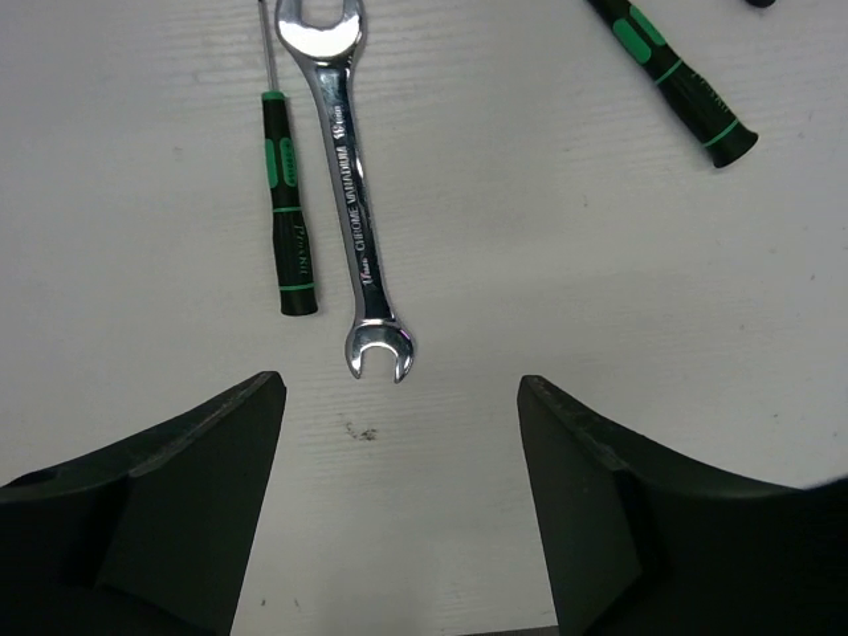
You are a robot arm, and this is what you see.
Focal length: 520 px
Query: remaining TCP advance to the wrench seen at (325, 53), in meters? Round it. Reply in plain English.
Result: The remaining forward travel before the fingers are even with the wrench seen at (325, 53) is 0.15 m.
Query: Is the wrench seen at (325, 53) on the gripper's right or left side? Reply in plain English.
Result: To reach the wrench seen at (325, 53), the hand has to go left.
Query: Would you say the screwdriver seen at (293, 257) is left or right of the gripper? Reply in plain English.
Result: To grasp the screwdriver seen at (293, 257), the jaws have to slide left.
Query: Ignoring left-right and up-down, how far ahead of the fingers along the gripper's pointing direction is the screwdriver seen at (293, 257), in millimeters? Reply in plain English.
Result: Projected onto the approach axis, the distance from the fingertips to the screwdriver seen at (293, 257) comes to 87 mm.
